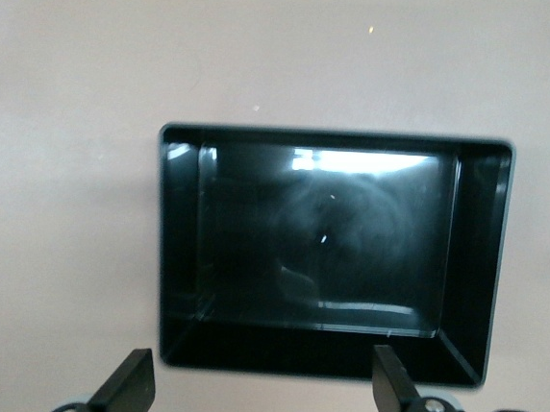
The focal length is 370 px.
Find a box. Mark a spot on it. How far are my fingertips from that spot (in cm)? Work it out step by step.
Where the fingertips would meet: at (263, 353), depth ≈ 16.4 cm
Box: at (473, 266), depth ≈ 38.8 cm
Ahead = object depth − fingertip depth = 38.8 − 16.4 = 22.4 cm
Right of the fingertips ≈ 20.5 cm
Down from the fingertips ≈ -0.9 cm
Total distance = √(ahead² + right² + down²) = √(22.4² + 20.5² + (-0.9)²) = 30.4 cm
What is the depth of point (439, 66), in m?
0.415
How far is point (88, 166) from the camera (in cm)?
45.3
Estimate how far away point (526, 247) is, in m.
0.437
